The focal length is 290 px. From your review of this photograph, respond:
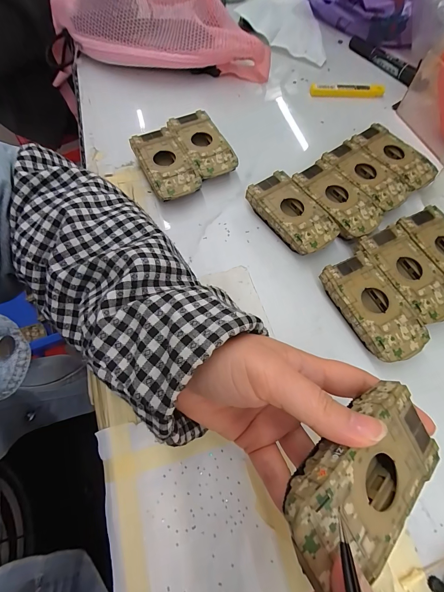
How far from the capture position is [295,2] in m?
0.476

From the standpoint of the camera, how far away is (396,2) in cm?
40.8

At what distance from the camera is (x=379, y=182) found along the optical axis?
307 millimetres

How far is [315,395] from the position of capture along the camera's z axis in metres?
0.136

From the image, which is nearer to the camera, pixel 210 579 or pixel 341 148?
pixel 210 579

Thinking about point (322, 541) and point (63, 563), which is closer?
point (322, 541)

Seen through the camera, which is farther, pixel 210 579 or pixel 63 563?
pixel 63 563

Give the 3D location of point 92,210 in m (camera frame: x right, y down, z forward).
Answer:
(-0.099, -0.065, 0.218)

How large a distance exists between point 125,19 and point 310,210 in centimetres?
34.7

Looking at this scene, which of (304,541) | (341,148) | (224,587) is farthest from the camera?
(341,148)

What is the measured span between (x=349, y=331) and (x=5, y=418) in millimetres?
320

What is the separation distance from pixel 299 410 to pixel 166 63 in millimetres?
453

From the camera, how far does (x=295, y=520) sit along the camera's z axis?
0.376ft

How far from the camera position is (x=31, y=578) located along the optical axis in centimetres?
21.8

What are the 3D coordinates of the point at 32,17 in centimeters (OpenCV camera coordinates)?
(-30.8, -45.1, 46.3)

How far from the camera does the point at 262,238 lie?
30.2 cm

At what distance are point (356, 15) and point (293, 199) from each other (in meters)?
0.389

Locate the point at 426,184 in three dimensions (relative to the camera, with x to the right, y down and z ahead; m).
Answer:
(0.228, -0.124, 0.318)

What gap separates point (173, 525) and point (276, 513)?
2.85 inches

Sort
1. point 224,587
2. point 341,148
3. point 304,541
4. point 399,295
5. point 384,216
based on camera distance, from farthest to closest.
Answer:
point 341,148 → point 384,216 → point 399,295 → point 224,587 → point 304,541

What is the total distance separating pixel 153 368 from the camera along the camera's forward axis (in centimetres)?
14.7

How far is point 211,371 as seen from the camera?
0.484ft

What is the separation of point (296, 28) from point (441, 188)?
347 millimetres
